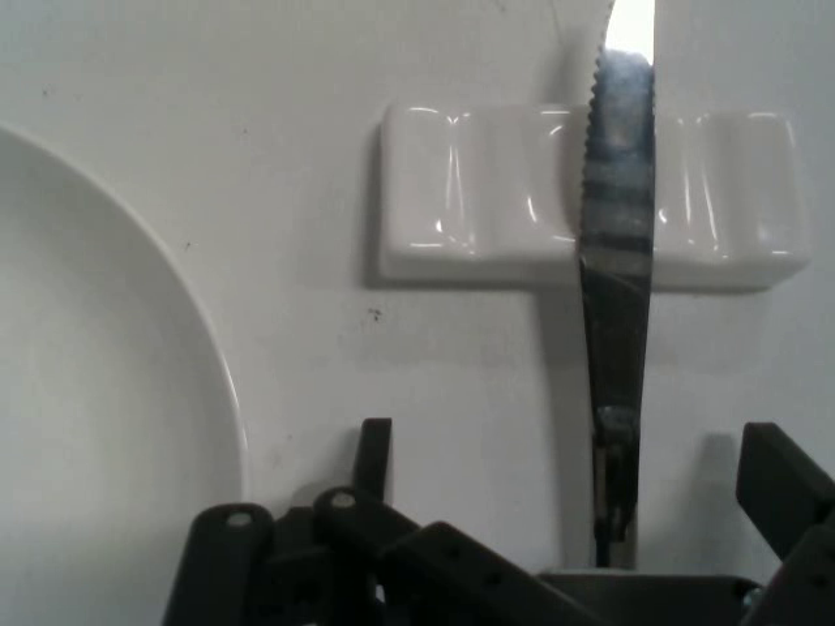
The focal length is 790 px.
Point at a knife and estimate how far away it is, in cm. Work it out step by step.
Pixel: (619, 175)
Opposite edges: (580, 281), (649, 284)
Span in the image = √((649 − 580)² + (284 − 281)²) = 69 px
Physical span ≈ 1.6 cm
Distance = focal length × physical span ÷ span in the image = 790 × 1.6 ÷ 69 = 18.3 cm
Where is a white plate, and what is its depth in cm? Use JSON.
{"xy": [123, 440], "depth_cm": 19.2}
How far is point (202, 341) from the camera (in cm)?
18.0
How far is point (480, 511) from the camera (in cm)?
19.8
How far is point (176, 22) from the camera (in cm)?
21.3
